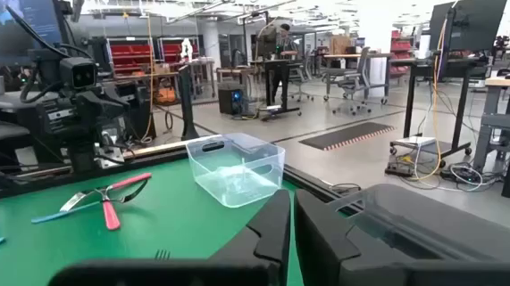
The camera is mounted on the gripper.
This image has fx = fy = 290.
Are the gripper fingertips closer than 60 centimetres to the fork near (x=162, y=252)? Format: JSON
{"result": true}
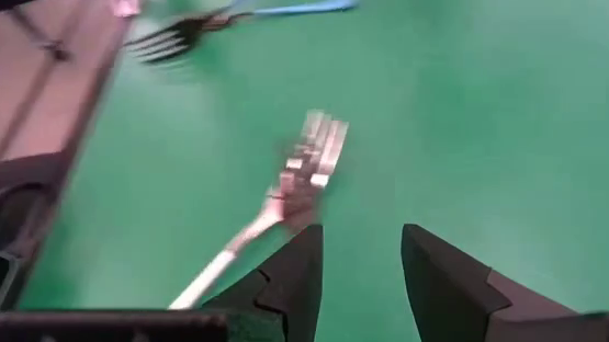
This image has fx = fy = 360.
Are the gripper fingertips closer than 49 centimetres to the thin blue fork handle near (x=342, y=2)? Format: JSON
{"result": true}
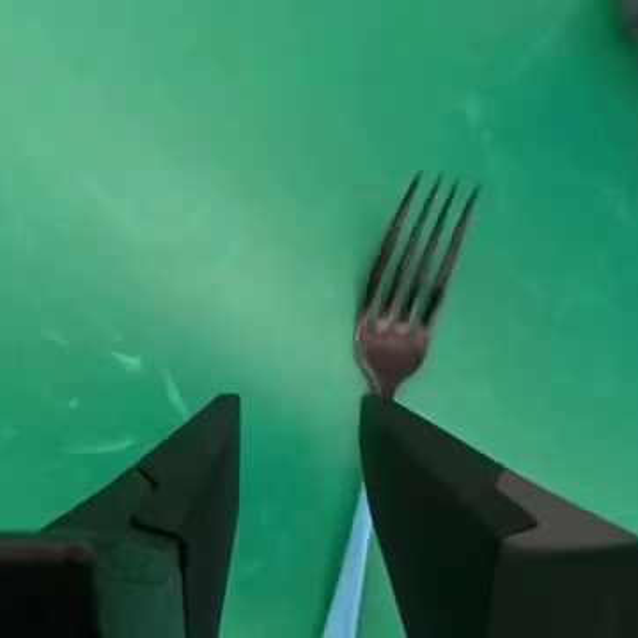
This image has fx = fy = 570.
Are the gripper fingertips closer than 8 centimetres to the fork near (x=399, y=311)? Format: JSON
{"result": true}
